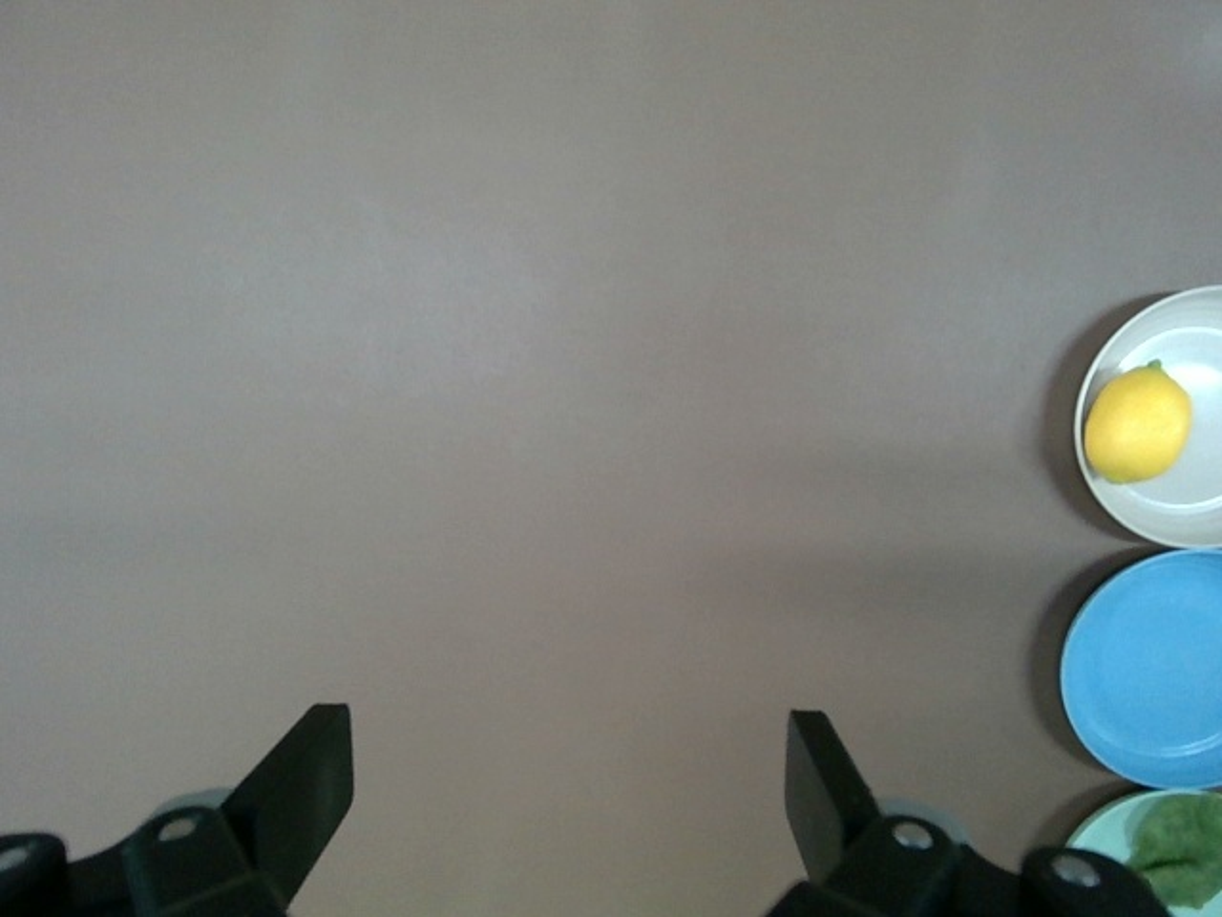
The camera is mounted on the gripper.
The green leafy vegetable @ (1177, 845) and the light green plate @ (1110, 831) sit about 50 mm from each other.
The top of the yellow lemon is 60 mm above the table.
